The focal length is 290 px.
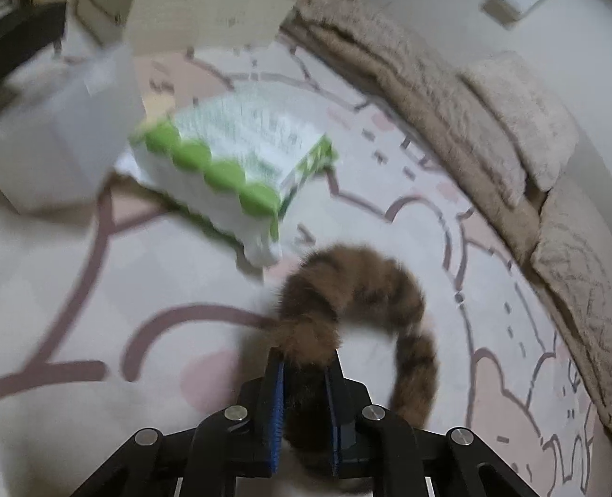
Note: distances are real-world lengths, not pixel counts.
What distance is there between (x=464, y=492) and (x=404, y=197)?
0.358 m

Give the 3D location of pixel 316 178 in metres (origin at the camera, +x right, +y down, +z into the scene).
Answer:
(0.011, -0.073, 0.298)

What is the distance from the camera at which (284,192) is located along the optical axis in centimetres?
18.5

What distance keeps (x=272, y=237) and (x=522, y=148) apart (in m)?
0.726

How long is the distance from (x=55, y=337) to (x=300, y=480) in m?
0.158

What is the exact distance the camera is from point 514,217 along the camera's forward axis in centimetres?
52.1

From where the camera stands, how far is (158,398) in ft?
0.398

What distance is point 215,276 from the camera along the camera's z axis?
182 millimetres

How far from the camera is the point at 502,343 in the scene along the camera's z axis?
1.009 ft

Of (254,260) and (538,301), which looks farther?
(538,301)

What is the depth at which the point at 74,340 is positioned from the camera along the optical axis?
0.114 m

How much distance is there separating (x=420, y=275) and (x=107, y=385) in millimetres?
283

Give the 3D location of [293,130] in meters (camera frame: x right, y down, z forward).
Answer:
(-0.010, -0.099, 0.231)

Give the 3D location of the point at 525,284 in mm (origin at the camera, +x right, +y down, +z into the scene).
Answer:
(434, 57, 458)

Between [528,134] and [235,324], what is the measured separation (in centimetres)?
79.0

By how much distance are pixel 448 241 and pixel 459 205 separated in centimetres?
14.3

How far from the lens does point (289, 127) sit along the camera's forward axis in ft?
0.759

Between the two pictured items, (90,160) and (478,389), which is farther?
(478,389)

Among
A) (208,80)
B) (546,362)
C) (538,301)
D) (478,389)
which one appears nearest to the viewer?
(478,389)

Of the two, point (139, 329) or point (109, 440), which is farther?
point (139, 329)

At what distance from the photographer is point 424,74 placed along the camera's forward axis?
525 millimetres

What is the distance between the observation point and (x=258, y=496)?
111mm

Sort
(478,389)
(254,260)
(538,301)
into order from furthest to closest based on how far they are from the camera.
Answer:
(538,301)
(478,389)
(254,260)
